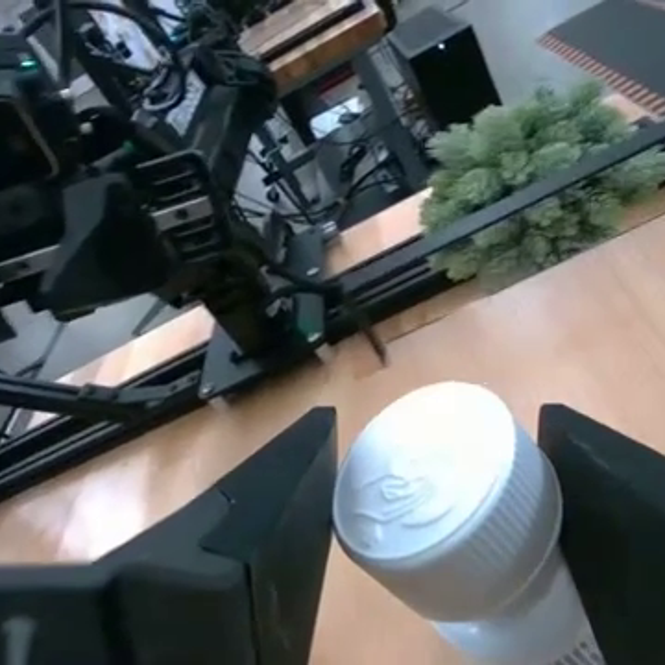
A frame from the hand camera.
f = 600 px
How far does the camera sit from the white cap at (446, 492)? Use centimetres. Just the number.
=> 8.2
Compute the lateral displacement of the white cap at (446, 492) from the center of the fingertips. Use centimetres. Just the number. Use signs: + is right.
=> -0.3
